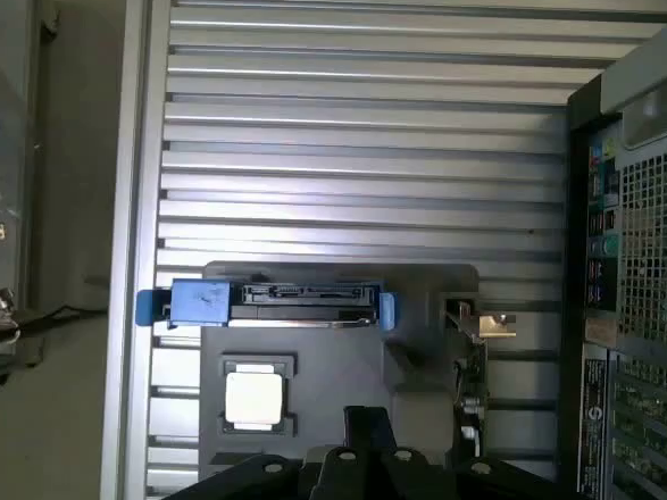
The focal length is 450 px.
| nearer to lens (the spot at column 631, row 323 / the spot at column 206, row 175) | The spot at column 631, row 323 |
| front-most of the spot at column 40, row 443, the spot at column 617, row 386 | The spot at column 617, row 386 |
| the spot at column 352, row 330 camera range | 0.347 m |
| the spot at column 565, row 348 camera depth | 0.339 m |
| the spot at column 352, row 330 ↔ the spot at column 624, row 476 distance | 0.213 m |
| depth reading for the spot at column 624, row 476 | 0.305 m |
